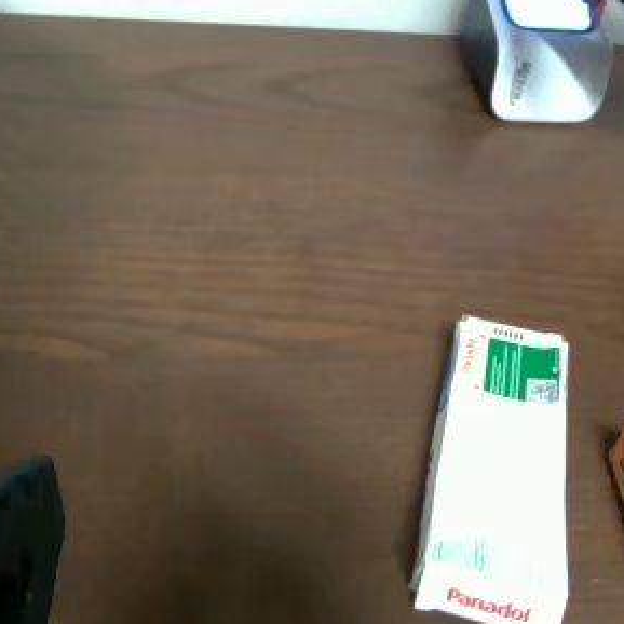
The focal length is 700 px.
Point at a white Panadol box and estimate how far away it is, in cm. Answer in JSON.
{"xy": [493, 540], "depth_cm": 25.5}
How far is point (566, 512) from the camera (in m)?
0.291
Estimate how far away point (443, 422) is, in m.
0.297
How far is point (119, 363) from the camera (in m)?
0.324
